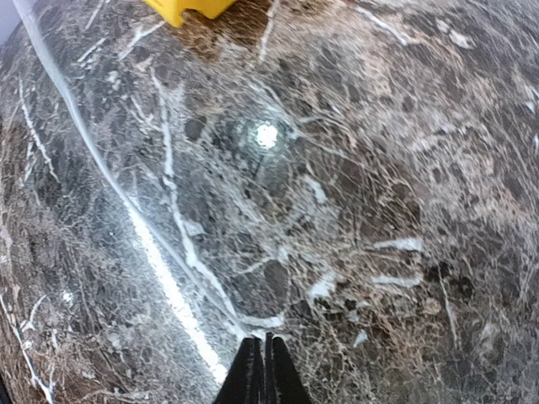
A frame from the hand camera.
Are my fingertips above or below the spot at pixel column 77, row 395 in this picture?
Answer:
Above.
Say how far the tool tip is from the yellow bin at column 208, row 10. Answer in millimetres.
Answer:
About 204 millimetres.
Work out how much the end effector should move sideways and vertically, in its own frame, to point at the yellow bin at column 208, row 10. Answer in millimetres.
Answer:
Left by 38 millimetres, then up by 136 millimetres.
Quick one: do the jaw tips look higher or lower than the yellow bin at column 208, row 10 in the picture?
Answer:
Lower.
